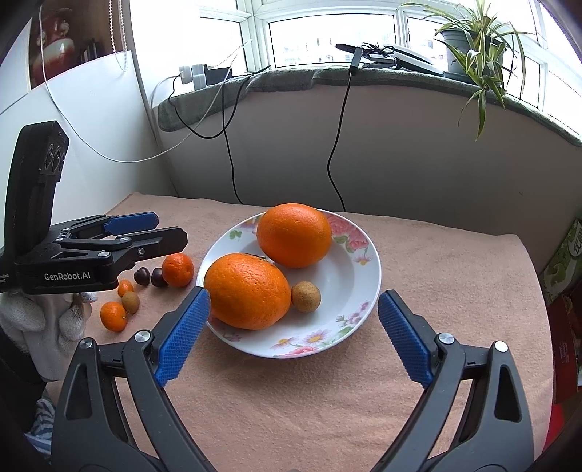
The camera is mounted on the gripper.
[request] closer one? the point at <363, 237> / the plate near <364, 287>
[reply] The plate near <364, 287>.
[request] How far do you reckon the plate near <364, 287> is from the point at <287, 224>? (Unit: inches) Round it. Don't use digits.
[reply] Four inches.
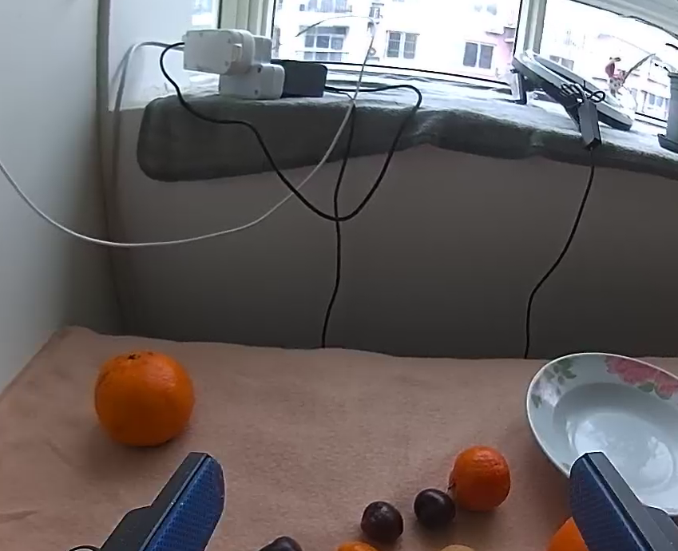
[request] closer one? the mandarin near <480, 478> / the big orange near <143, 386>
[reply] The mandarin.
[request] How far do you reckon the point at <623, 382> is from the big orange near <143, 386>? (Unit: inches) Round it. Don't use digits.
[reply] Fifteen inches.
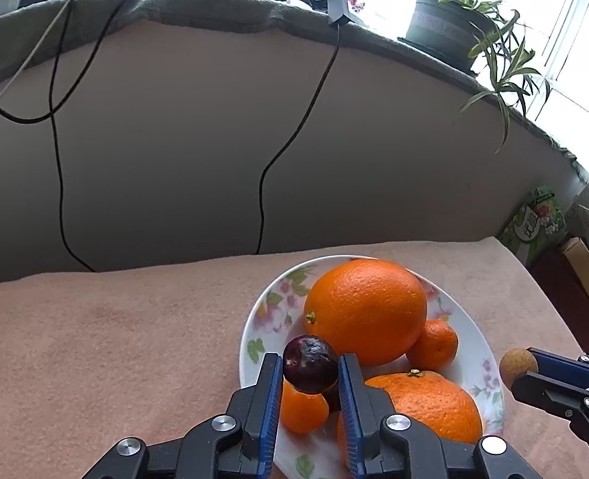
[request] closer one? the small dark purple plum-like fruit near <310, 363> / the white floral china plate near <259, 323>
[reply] The small dark purple plum-like fruit.
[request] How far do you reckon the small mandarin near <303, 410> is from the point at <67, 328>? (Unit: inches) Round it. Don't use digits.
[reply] Six inches.
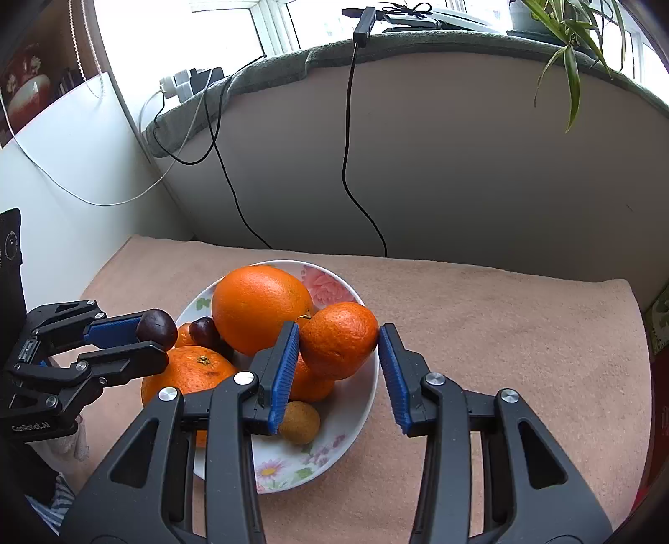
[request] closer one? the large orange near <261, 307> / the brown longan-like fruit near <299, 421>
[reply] The brown longan-like fruit.
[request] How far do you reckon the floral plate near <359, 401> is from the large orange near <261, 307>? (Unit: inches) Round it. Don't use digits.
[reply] Three inches.
